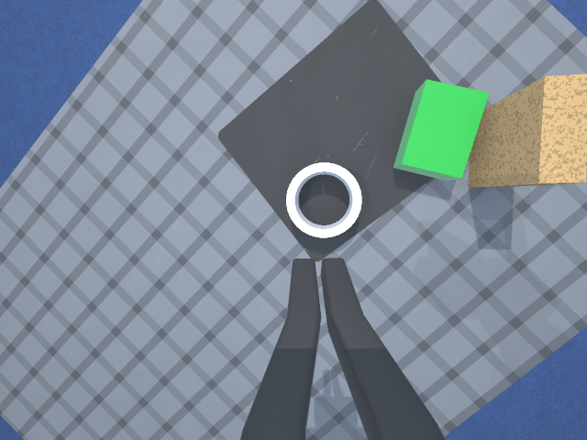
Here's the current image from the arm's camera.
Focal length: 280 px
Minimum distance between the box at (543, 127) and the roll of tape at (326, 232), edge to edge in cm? 15.2
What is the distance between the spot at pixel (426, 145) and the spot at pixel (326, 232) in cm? 16.7
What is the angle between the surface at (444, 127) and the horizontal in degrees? 0
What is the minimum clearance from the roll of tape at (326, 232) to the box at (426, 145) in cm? 5.9
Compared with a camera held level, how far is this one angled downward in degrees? 82
